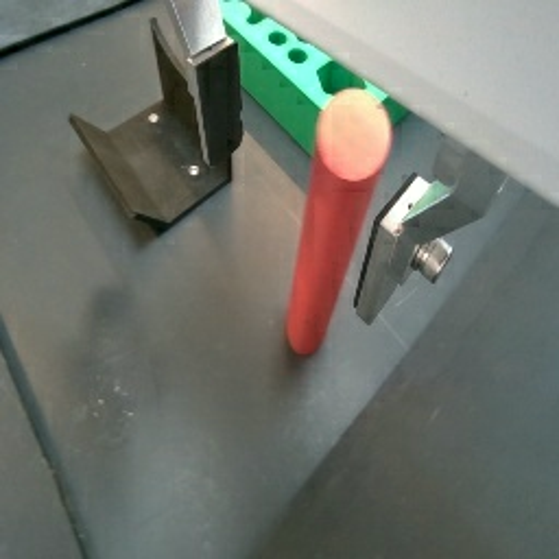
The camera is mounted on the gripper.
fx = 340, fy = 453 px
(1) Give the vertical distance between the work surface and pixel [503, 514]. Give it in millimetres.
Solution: It's 89 mm up.
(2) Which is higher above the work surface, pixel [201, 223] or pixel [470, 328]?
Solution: Pixel [470, 328] is higher.
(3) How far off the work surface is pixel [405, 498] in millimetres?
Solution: Its height is 56 mm.
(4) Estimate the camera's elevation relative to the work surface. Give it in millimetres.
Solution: The camera is at 260 mm.
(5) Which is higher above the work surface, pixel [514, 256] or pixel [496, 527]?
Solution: Pixel [496, 527] is higher.
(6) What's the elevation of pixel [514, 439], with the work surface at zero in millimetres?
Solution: It's 81 mm up.
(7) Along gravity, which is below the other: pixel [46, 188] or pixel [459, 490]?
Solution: It's pixel [46, 188].
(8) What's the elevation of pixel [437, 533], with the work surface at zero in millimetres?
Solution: Its height is 74 mm.
